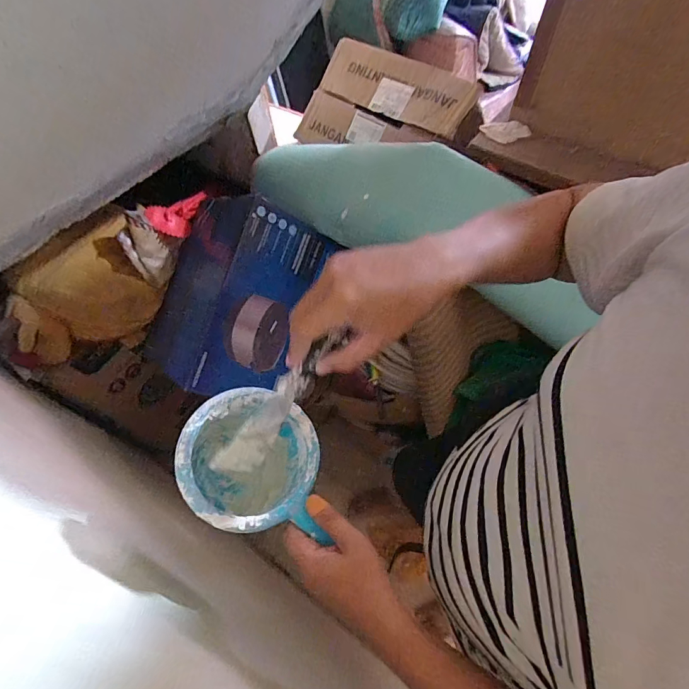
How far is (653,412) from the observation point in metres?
0.221

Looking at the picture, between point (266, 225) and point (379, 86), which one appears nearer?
point (266, 225)

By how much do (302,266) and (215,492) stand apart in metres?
0.542

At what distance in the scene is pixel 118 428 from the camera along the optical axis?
1.086 m

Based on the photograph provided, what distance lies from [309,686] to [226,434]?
11.89 inches

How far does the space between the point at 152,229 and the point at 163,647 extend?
33.72 inches

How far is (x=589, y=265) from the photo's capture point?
33.1 cm

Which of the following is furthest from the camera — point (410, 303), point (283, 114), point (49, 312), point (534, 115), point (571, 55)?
point (283, 114)

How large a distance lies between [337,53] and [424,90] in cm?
25.9

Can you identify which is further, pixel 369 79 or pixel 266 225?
pixel 369 79

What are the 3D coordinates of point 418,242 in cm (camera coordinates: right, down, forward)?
(6.3, -8.5, 32.3)

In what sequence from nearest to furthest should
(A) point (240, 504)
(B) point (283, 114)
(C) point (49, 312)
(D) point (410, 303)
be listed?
(D) point (410, 303) < (A) point (240, 504) < (C) point (49, 312) < (B) point (283, 114)

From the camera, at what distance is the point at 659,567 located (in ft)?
0.623

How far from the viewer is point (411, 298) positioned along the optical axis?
301 mm

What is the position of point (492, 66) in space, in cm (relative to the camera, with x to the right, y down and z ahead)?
(72.6, -135.6, 191.9)

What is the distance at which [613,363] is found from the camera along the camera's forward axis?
255mm

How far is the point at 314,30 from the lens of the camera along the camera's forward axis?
1377mm

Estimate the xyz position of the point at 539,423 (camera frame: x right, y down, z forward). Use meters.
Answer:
(0.155, 0.063, 0.297)

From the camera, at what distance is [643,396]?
229 millimetres

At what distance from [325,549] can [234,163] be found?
111.6cm

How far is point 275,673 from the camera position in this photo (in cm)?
38.7

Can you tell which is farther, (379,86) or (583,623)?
(379,86)
